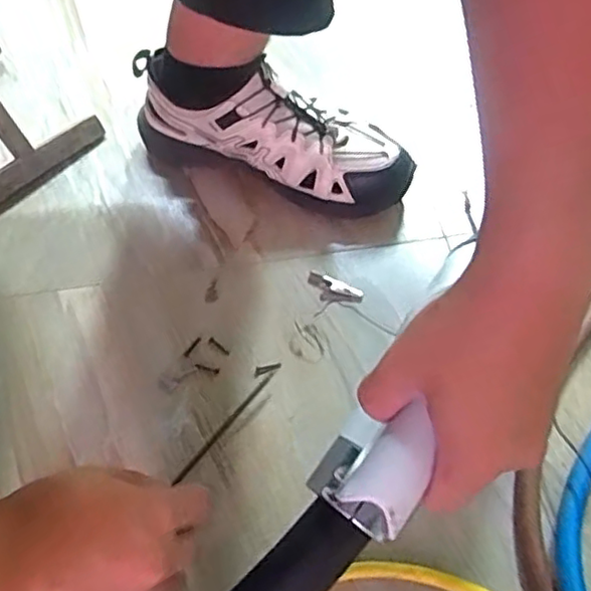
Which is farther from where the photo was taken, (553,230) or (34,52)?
(34,52)

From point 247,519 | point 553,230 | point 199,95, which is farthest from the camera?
point 199,95

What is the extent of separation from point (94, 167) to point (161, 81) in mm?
132

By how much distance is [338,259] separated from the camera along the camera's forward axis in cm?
59.1

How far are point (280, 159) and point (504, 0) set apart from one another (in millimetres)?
341

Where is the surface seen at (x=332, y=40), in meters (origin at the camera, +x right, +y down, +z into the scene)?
(0.061, -0.432, 1.093)

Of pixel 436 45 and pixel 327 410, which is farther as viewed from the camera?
pixel 436 45

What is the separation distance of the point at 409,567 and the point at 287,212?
0.320m

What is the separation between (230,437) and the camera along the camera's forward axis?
0.496m

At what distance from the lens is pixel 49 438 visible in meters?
0.496

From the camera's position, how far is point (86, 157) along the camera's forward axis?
664 millimetres

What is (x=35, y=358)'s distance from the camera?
0.534 meters

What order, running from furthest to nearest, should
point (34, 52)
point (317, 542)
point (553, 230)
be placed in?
point (34, 52) → point (317, 542) → point (553, 230)

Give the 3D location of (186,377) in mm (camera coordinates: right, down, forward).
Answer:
(-89, 66, 523)

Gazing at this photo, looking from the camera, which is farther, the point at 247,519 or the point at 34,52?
the point at 34,52

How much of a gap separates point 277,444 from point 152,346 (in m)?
0.134

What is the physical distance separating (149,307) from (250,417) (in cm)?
13.7

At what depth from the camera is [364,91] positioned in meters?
1.098

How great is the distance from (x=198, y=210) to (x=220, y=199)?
2.4 centimetres

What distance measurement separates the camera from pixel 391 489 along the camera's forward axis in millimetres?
317

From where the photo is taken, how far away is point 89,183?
64.7 centimetres

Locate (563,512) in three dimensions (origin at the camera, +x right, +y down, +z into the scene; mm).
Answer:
(174, 141, 447)

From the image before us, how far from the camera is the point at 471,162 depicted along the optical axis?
39.74 inches
